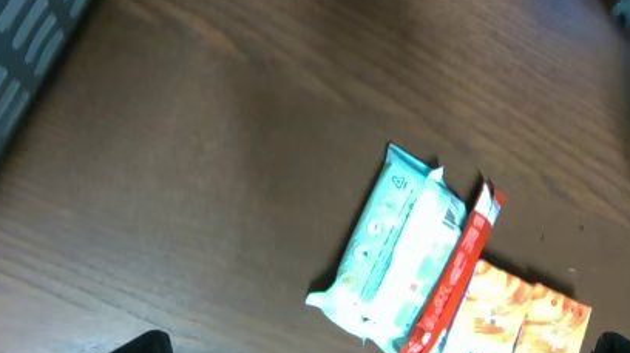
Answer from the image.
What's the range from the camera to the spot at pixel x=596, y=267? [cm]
38.4 cm
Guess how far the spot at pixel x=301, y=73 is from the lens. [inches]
14.0 in
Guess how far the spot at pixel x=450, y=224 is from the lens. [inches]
13.3 in
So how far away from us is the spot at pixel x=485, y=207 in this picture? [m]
0.350 m
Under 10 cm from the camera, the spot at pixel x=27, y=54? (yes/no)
no
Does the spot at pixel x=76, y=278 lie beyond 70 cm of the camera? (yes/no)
no
